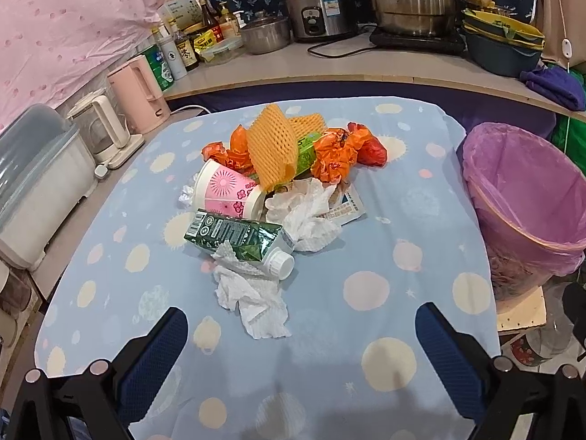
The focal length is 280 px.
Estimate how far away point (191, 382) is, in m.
0.246
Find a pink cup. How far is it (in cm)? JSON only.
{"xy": [226, 193], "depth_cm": 33.4}
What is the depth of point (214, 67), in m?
0.892
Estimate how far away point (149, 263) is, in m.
0.362
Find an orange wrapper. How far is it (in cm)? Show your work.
Location: (337, 148)
Edge pixels: (318, 139), (356, 162)
Size in pixels = sqrt((356 - 318)**2 + (162 - 139)**2) = 44 px
Actual size ~ 5.9 cm
Distance = focal length * actual size / size in pixels = 280 * 5.9 / 44 = 37.5 cm
